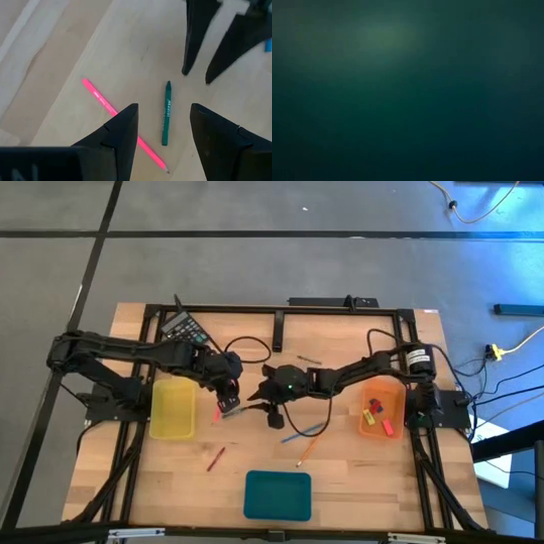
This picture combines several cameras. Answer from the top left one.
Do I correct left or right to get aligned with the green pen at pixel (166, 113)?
For the green pen at pixel (166, 113), it's right.
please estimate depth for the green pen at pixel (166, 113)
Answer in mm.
Approximately 247 mm.
